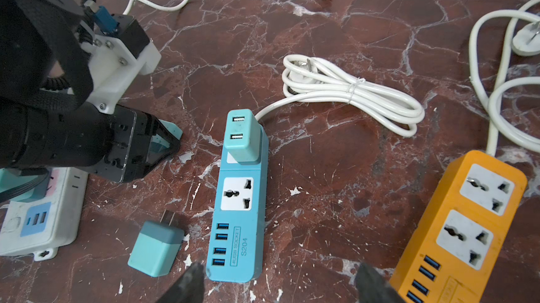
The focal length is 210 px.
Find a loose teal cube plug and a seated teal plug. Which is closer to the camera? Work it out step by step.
Loose teal cube plug: pixel (154, 250), depth ≈ 22.3 cm
Seated teal plug: pixel (241, 136), depth ≈ 20.0 cm
Compare the depths: 20.0 < 22.3
Closer: seated teal plug
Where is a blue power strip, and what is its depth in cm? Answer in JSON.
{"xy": [241, 216], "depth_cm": 21.8}
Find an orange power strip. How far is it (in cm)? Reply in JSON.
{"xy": [464, 232], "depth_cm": 18.1}
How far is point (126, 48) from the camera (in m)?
0.192
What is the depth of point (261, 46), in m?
0.345
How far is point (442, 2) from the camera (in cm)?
31.7
